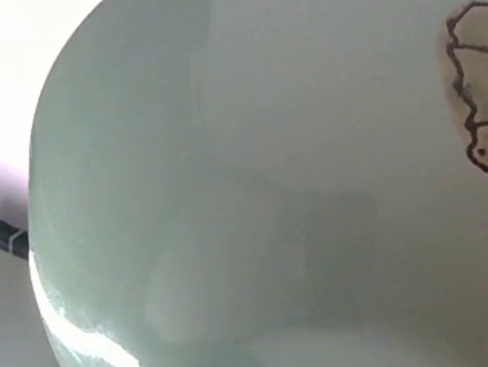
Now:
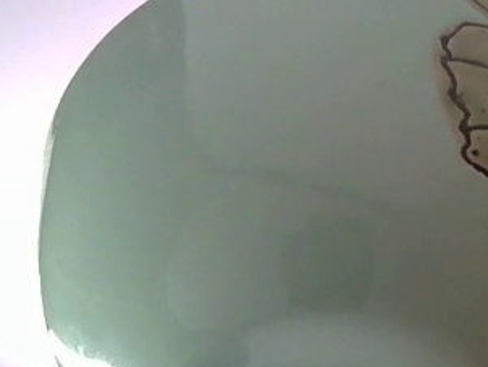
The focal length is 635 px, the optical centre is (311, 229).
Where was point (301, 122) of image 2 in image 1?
moved
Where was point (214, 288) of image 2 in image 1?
moved
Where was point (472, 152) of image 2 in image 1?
moved
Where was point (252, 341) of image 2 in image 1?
moved
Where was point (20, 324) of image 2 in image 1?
hidden
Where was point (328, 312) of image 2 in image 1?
moved
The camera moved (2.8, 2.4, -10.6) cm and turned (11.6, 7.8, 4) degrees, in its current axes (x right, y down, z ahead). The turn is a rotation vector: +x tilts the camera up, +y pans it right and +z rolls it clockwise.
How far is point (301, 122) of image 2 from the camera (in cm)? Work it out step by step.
Same point in image 1: it moved, so can't triangulate
Estimated depth ≈ 8.1 cm
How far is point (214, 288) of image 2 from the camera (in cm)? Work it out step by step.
Same point in image 1: it moved, so can't triangulate
Estimated depth ≈ 7.8 cm
